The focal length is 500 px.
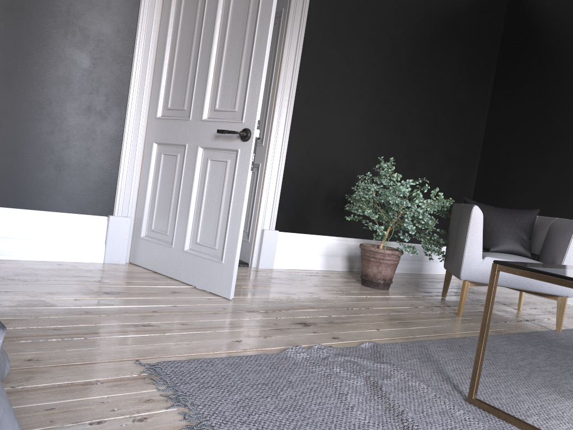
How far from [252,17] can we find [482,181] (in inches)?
154

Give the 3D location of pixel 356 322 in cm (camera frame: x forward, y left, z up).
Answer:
(291, -41, -57)

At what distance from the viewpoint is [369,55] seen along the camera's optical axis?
4.68 m

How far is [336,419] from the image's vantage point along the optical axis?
5.24 ft

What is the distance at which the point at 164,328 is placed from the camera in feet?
7.42

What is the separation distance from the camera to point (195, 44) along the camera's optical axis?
3.29m

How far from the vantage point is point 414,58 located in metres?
5.03

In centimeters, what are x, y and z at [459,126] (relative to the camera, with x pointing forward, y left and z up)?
(561, -195, 111)

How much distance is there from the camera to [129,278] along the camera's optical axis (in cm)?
314

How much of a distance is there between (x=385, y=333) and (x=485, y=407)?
0.93 m

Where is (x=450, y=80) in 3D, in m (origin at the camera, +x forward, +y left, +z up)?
(5.40, -1.79, 1.57)

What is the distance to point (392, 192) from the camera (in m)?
3.98

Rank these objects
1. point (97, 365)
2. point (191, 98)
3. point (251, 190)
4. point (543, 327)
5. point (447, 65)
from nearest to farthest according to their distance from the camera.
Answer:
point (97, 365) → point (191, 98) → point (543, 327) → point (251, 190) → point (447, 65)

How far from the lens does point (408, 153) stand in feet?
17.0

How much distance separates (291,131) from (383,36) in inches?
55.1

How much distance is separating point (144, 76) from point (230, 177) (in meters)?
1.11

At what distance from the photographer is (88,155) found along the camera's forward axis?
133 inches

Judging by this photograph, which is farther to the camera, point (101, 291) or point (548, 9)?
point (548, 9)

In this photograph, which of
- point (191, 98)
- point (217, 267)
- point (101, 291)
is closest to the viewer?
point (101, 291)

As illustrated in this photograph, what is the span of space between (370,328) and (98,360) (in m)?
1.54

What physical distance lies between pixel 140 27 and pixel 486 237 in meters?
2.94

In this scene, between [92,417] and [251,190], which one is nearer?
[92,417]

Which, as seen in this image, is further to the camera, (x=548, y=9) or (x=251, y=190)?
(x=548, y=9)
